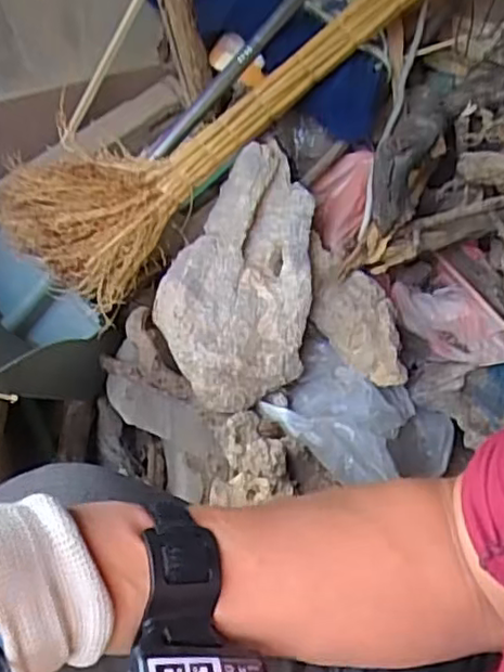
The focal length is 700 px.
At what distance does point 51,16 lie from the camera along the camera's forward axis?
867 mm

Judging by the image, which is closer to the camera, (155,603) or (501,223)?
(155,603)

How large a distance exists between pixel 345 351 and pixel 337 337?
0.02 meters

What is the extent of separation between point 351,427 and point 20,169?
1.401ft

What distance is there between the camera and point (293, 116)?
782 mm

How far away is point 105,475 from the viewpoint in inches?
16.25

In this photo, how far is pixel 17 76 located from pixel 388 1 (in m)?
0.45

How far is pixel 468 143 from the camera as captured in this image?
756 mm

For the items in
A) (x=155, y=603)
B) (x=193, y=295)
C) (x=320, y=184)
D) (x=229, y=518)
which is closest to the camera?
(x=155, y=603)

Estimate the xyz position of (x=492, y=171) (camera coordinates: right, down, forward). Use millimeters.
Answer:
(239, -163, 705)

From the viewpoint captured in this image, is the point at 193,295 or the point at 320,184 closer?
the point at 193,295

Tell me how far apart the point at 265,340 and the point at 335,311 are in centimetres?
7.7

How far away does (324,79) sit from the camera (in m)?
0.74

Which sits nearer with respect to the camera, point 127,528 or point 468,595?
point 127,528

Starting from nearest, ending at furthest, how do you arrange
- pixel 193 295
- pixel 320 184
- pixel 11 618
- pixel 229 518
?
1. pixel 11 618
2. pixel 229 518
3. pixel 193 295
4. pixel 320 184

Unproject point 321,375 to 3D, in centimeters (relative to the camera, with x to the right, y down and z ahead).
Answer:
(6.8, 3.9, 69.2)

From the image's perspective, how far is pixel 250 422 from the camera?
60.1 centimetres

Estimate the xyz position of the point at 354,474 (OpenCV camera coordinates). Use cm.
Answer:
(9.0, 12.1, 61.9)

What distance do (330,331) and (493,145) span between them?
26.4cm

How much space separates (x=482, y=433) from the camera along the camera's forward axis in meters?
0.74

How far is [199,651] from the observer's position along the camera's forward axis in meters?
0.31

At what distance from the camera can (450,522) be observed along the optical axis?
38.0 centimetres

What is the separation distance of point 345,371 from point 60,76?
55.5 centimetres
